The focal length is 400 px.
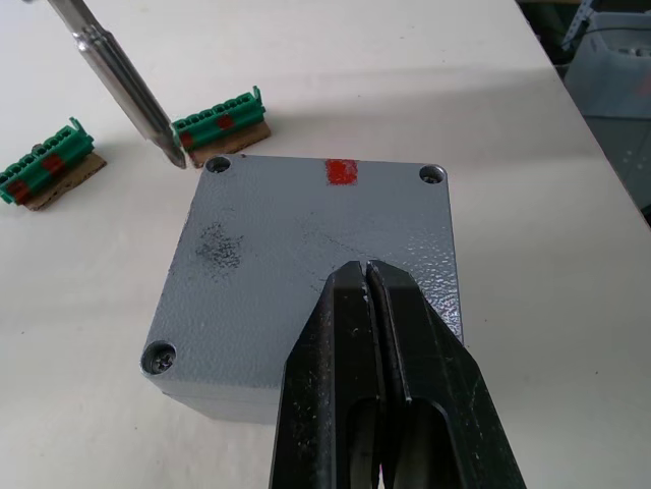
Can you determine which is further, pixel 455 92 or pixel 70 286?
pixel 455 92

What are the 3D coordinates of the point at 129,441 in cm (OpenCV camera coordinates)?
(-6.8, 6.8, 13.5)

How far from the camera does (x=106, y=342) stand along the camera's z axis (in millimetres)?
154

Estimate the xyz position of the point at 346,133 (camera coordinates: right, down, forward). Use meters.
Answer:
(0.011, -0.058, 0.213)

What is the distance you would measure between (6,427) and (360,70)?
238mm

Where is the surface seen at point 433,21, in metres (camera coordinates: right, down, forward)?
(0.073, -0.149, 0.267)

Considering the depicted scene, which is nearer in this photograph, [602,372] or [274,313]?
[274,313]

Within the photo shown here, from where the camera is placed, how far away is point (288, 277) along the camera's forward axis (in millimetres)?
104

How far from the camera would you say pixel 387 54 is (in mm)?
249

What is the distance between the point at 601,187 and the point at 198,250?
0.624ft

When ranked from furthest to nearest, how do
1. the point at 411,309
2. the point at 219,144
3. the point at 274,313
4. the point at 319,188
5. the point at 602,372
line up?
the point at 219,144 > the point at 602,372 > the point at 319,188 > the point at 274,313 > the point at 411,309

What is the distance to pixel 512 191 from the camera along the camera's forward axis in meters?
0.191

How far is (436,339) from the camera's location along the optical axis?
0.221ft

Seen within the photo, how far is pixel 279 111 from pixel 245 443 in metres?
0.167

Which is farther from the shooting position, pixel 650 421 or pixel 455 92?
pixel 455 92

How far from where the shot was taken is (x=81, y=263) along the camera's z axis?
0.174 metres

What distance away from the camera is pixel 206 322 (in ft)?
0.333

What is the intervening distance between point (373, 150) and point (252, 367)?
14.2 centimetres

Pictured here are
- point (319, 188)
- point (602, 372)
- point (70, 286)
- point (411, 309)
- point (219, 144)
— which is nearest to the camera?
point (411, 309)

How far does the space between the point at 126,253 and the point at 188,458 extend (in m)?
0.091

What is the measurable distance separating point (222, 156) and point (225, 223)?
32mm

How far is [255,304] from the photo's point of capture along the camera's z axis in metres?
0.103

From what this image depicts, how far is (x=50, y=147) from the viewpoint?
0.190m
